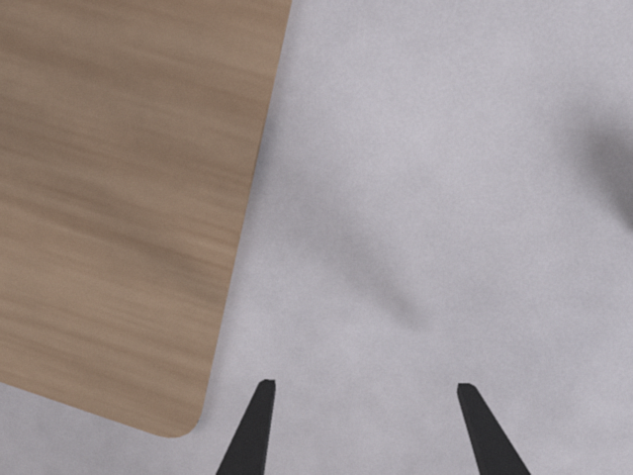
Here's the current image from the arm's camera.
The point at x=585, y=429 or the point at x=41, y=466, farther from camera? -> The point at x=41, y=466
How far off is the point at x=162, y=89 from whoever took this picture (centimetres)? -> 15 cm
What's the depth to the point at x=331, y=250 (centimetres)? -> 15 cm
For this image, determine the depth of the point at x=522, y=91. Report lengths in centimetres. -> 13 cm
How much distance lies between the point at x=331, y=250 and the point at x=162, y=89, point to point (centimetres)? -> 7 cm
Can you tell how far the point at x=271, y=337 is from the camera (centimetres)? -> 17 cm
